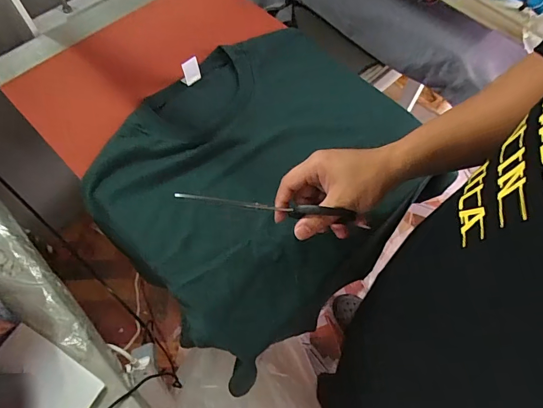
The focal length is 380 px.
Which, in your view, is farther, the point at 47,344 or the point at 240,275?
the point at 47,344

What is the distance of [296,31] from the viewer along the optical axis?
24.00 inches

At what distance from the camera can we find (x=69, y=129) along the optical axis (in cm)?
52.1

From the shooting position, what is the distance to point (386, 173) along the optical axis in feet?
1.222

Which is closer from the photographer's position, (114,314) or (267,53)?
(267,53)

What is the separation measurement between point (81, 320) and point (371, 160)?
454mm

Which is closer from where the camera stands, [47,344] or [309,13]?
[47,344]

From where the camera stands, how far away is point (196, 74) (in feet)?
1.760

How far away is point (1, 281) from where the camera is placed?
1.793 feet

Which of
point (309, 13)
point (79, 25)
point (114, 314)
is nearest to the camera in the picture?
point (79, 25)

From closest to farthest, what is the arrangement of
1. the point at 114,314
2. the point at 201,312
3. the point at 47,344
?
1. the point at 201,312
2. the point at 47,344
3. the point at 114,314

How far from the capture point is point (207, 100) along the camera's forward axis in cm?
52.5

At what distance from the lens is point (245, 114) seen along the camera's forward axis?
52.4 cm

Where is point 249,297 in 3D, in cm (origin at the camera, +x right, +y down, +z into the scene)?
(-2.5, 10.8, 43.4)

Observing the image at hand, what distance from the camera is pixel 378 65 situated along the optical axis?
70.5 centimetres

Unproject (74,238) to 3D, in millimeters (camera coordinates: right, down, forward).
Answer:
(-670, 115, 1278)

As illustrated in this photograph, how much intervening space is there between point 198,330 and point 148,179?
19.6cm

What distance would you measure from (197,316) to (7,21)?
0.747 metres

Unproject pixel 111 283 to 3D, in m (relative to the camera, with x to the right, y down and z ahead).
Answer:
(-0.515, 0.254, 1.209)

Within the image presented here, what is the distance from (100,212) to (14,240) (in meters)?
0.214

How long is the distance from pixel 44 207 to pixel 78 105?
723 mm

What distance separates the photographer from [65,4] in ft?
2.525

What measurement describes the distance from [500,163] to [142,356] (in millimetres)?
573
